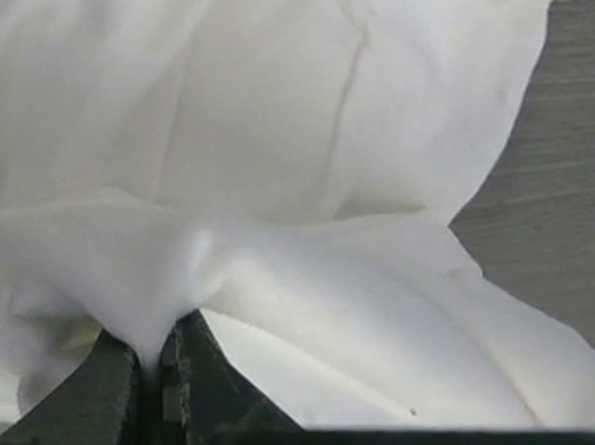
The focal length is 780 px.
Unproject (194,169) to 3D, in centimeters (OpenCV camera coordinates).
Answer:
(-3.4, -1.8, 25.4)

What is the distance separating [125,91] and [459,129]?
135mm

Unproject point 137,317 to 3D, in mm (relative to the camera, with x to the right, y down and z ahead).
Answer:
(-26, 16, 125)

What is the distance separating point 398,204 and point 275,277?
0.15 m

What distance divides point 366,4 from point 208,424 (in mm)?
196

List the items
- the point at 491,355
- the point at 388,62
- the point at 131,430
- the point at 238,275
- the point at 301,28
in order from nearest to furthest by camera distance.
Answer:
the point at 131,430, the point at 238,275, the point at 491,355, the point at 301,28, the point at 388,62

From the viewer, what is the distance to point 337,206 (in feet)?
0.93

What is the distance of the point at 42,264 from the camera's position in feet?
0.48

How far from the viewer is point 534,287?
385mm

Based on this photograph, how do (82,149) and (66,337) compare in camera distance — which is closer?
(66,337)

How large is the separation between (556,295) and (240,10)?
0.771 ft

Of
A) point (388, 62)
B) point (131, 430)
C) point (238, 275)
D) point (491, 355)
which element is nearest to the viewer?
point (131, 430)

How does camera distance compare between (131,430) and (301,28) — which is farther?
(301,28)

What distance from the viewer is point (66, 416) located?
0.279 ft

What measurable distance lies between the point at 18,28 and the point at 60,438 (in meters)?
0.15

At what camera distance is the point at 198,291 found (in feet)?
0.44

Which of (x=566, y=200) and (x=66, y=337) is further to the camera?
(x=566, y=200)

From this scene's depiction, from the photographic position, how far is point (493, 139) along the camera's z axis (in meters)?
0.31

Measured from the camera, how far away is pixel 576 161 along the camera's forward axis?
0.36 metres

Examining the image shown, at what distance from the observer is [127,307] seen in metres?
0.13

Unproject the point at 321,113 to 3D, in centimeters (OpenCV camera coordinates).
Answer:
(0.7, -3.6, 26.5)

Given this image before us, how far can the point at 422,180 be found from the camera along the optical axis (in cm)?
29.9
